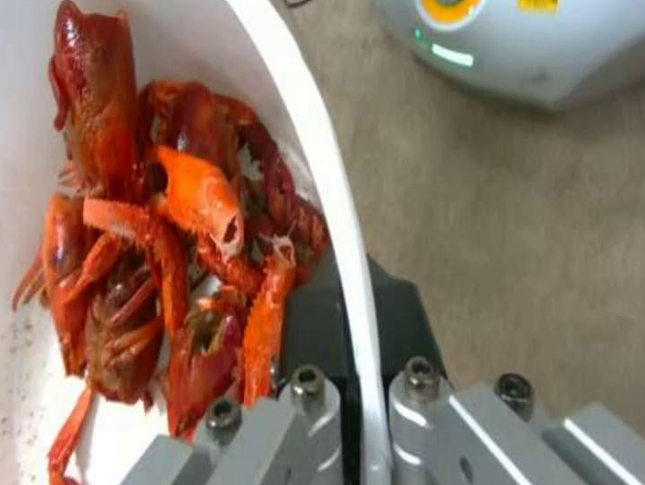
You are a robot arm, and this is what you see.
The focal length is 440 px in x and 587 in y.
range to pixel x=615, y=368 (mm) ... 639
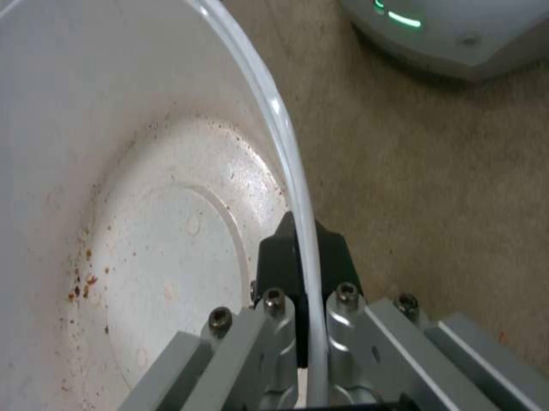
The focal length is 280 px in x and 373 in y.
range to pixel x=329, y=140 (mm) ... 738
